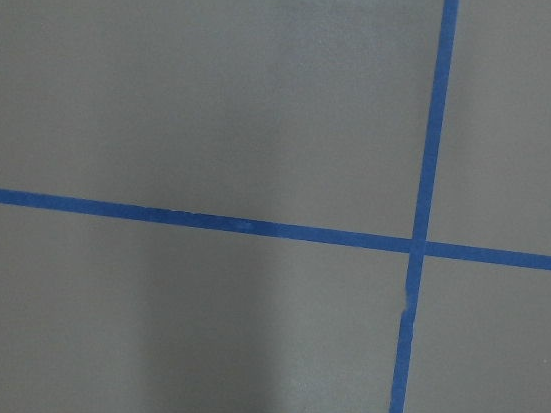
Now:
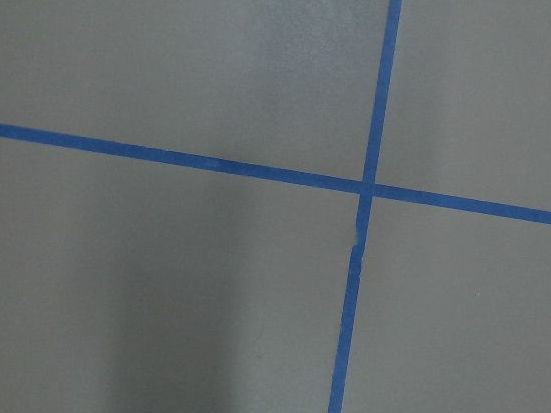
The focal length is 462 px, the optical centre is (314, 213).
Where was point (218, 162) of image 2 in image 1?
[250, 224]
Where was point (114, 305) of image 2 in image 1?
[147, 381]
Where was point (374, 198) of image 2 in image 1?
[426, 257]
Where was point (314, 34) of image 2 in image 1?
[353, 71]
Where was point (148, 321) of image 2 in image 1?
[184, 397]
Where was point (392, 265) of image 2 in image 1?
[447, 331]
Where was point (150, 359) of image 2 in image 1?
out of view
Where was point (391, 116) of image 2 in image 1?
[444, 163]
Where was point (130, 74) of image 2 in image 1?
[149, 129]
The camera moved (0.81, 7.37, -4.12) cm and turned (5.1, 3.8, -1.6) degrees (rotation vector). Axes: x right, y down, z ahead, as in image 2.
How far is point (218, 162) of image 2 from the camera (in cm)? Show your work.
In image 1: (250, 224)
Lens distortion: small
With the camera's turn undone = (250, 224) rotated by (-5.1, -3.8, 1.6) degrees = (217, 263)
Parallax in y = 263 - 162 = 101 px
Pixels from centre = 263 - 213 = 50 px
Depth = (focal length * move down - pixels from centre * move ahead) / parallax = (462 * 7.37 - 50 * (-4.12)) / 101 = (3404.94 - (-206)) / 101 = 3610.94 / 101 = 35.8 cm
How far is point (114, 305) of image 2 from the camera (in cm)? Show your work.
In image 1: (147, 381)
Lens distortion: small
With the camera's turn undone = (147, 381) rotated by (-5.1, -3.8, 1.6) degrees = (99, 429)
Parallax in y = 429 - 305 = 124 px
Pixels from centre = 429 - 213 = 216 px
Depth = (focal length * move down - pixels from centre * move ahead) / parallax = (462 * 7.37 - 216 * (-4.12)) / 124 = (3404.94 - (-889.92)) / 124 = 4294.86 / 124 = 34.6 cm
